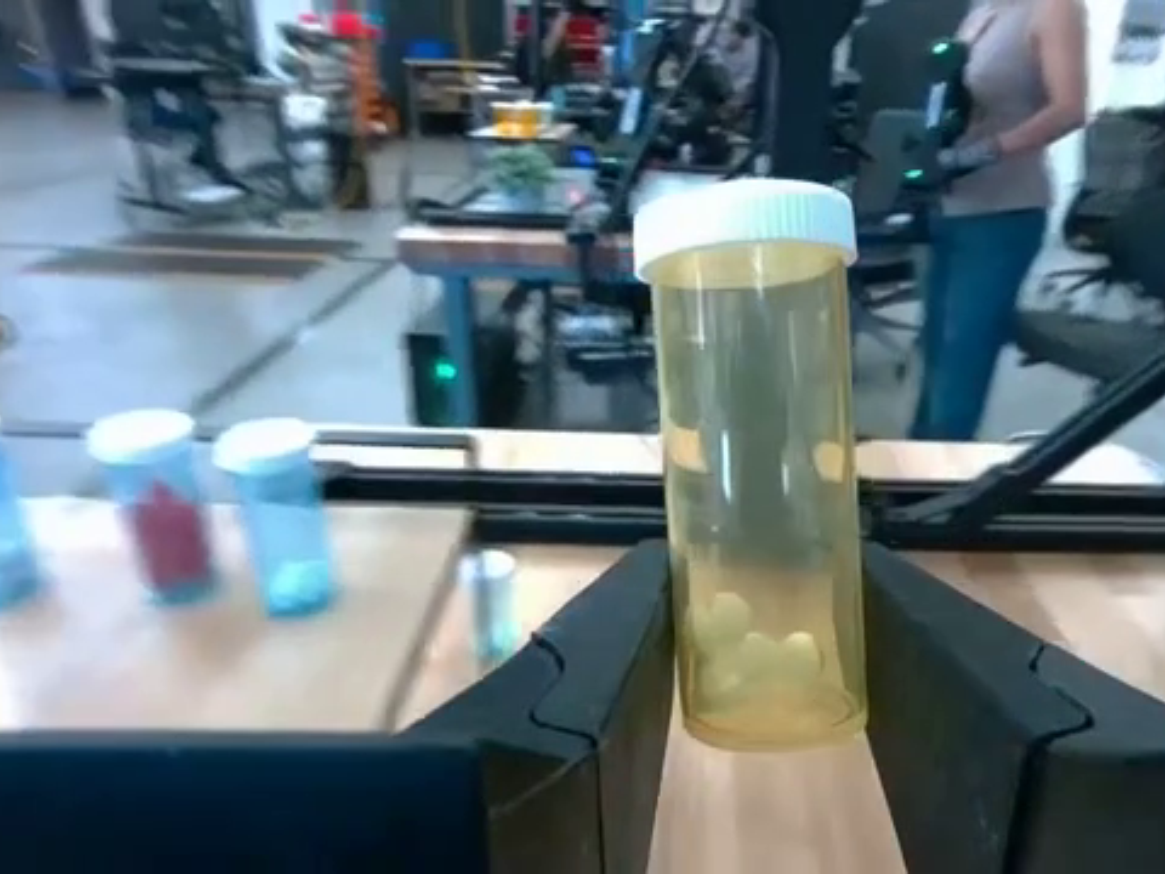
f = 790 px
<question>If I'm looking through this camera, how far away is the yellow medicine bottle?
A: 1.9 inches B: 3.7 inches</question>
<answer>B</answer>
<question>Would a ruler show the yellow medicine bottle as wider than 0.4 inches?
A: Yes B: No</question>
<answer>A</answer>
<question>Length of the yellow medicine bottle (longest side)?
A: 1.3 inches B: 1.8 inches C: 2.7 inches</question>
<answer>C</answer>
